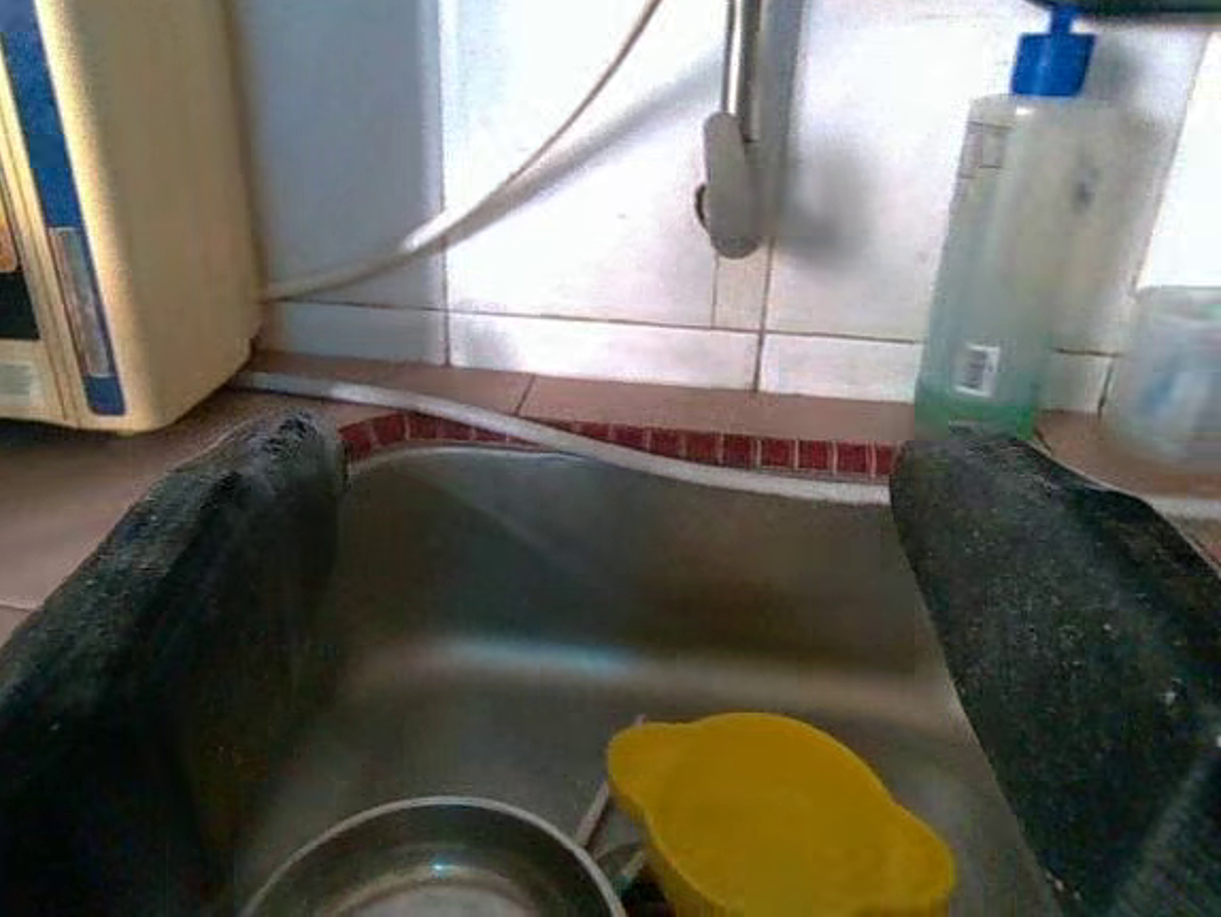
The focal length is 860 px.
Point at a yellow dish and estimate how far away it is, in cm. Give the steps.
Pixel: (775, 824)
Opposite edges: (600, 814), (917, 814)
Size in the image = 917 - 600 = 317 px
Actual size ≈ 13.7 cm
Distance = focal length · actual size / size in the image = 860 · 13.7 / 317 = 37.2 cm
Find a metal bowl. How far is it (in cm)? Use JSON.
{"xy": [422, 879], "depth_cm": 36.0}
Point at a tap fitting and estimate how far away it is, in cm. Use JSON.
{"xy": [730, 162], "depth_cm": 39.0}
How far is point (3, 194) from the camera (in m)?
0.353
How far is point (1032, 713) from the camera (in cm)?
7.3
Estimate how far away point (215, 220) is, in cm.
44.1
